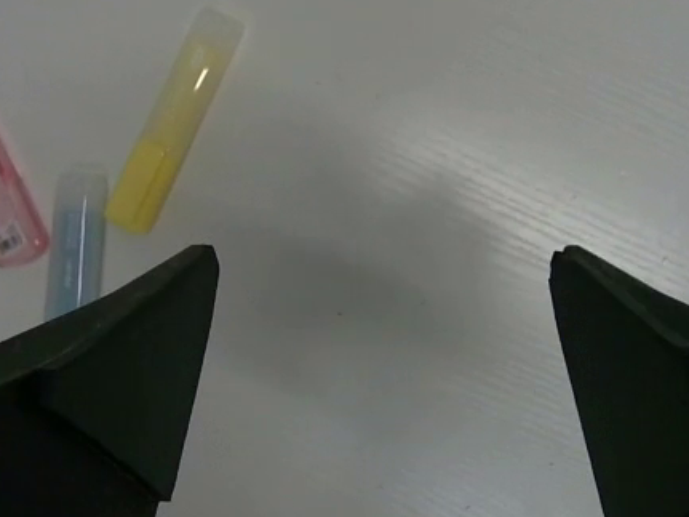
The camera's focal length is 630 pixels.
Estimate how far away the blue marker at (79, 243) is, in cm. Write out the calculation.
Real span: about 2.4 cm
Edge pixels: (52, 241), (103, 245)
Span in the image = sqrt((103 - 52)^2 + (245 - 241)^2) = 51 px
Distance = focal length * real span / span in the image = 630 * 2.4 / 51 = 29.6 cm
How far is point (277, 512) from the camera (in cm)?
30.3
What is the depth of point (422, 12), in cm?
31.2
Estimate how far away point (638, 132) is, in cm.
30.2
